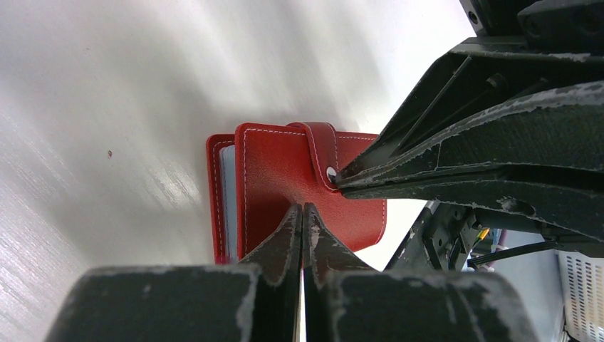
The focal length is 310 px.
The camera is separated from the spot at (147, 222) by 12.8 cm.
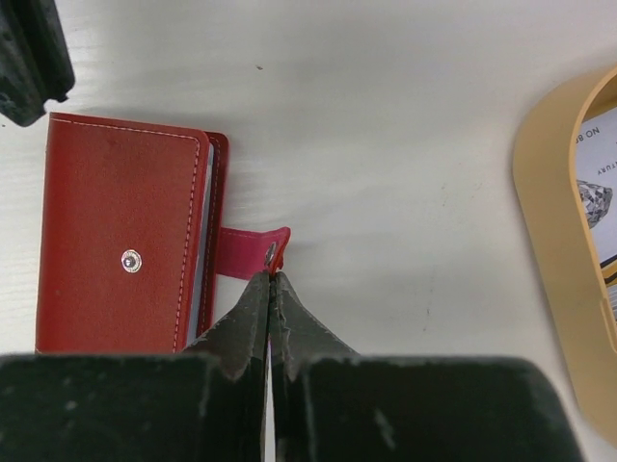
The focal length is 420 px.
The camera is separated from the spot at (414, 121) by 19.3 cm.
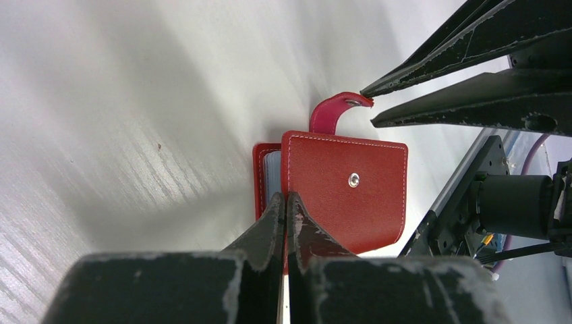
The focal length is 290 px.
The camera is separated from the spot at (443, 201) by 28.8 cm.
